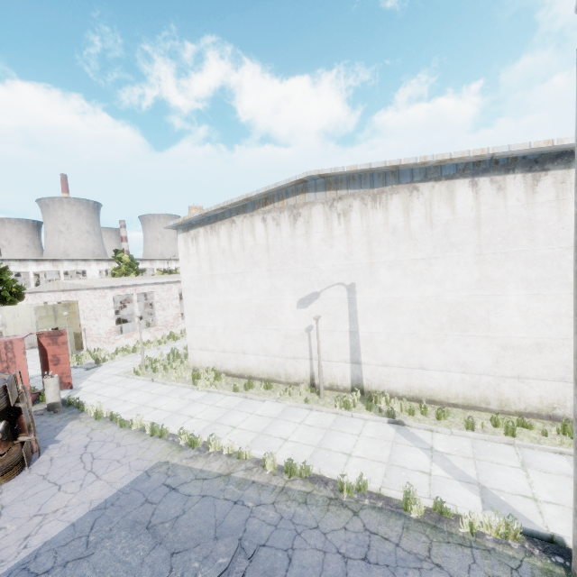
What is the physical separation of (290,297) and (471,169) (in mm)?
7968

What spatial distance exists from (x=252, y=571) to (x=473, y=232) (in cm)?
1045

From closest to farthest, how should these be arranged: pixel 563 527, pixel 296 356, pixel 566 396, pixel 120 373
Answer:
pixel 563 527 < pixel 566 396 < pixel 296 356 < pixel 120 373

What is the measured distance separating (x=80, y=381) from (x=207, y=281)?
356 inches

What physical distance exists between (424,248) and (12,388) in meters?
13.3

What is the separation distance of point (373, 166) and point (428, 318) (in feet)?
18.7

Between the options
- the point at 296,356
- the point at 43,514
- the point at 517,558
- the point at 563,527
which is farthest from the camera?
the point at 296,356

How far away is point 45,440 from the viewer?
32.6 feet

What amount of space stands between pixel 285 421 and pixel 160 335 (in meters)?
19.4

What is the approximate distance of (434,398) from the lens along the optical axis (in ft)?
34.1

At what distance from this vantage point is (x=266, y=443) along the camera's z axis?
8.85 meters

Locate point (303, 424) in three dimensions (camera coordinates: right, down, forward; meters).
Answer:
(0.50, 4.60, 9.78)

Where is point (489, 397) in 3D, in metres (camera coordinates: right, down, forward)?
(6.70, 3.61, 9.59)

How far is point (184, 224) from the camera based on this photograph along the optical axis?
1535 centimetres

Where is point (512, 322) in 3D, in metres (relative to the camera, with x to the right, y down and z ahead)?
(7.09, 1.07, 9.13)

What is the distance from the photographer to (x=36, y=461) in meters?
8.78

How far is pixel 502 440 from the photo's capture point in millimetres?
8023

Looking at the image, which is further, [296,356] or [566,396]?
[296,356]

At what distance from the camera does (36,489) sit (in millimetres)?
7523

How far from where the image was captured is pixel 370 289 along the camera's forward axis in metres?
11.1

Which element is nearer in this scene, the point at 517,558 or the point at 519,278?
the point at 517,558

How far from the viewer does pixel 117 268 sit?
39188 mm
